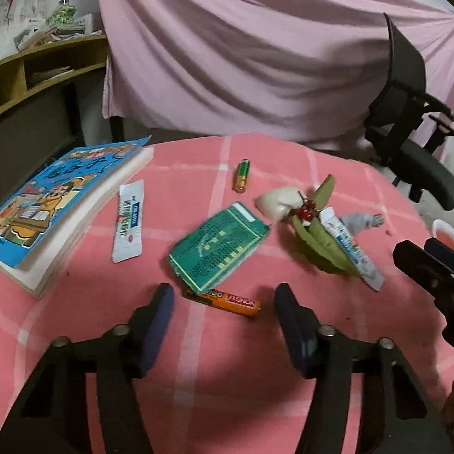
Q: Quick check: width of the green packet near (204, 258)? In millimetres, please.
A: 30 millimetres
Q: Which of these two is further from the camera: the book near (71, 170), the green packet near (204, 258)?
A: the book
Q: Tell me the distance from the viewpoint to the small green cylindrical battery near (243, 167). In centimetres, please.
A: 20.3 centimetres
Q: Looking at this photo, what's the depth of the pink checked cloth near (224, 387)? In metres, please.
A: 0.086 metres
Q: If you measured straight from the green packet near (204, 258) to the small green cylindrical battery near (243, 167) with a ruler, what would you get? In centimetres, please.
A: 12.1 centimetres
